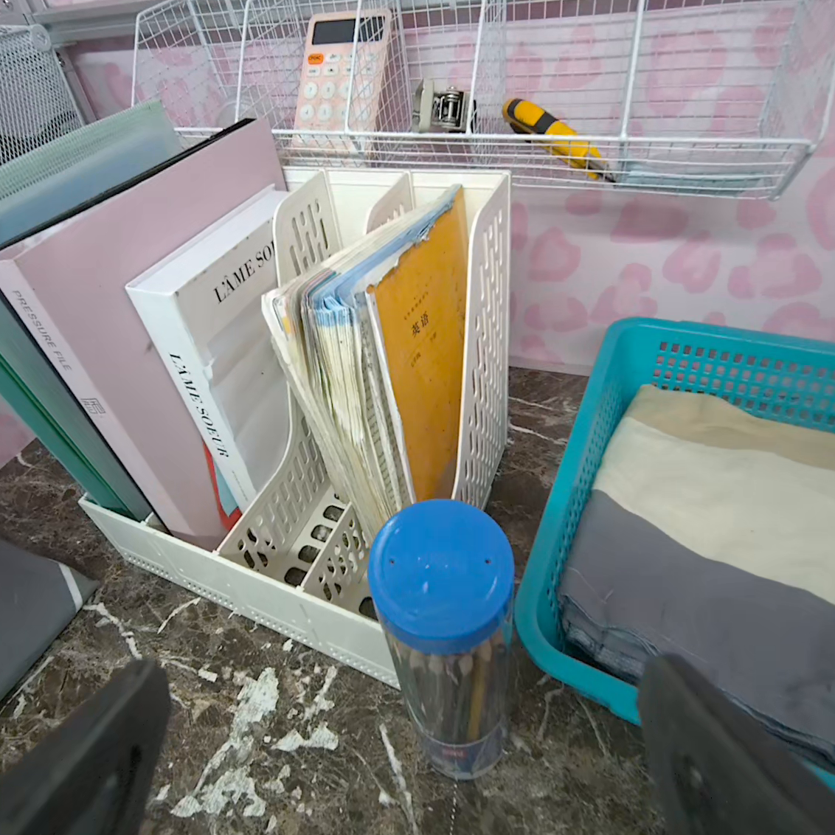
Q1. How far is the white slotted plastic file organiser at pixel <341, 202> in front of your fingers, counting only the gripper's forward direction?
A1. Counting only the direction the gripper points, the white slotted plastic file organiser at pixel <341, 202> is ahead of the jaw tips by 15.9 in.

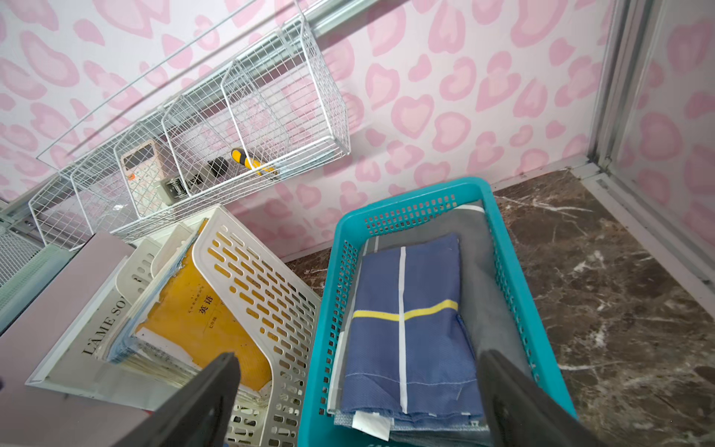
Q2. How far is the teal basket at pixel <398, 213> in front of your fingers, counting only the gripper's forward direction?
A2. Counting only the direction the gripper points, the teal basket at pixel <398, 213> is ahead of the jaw tips by 14.0 in.

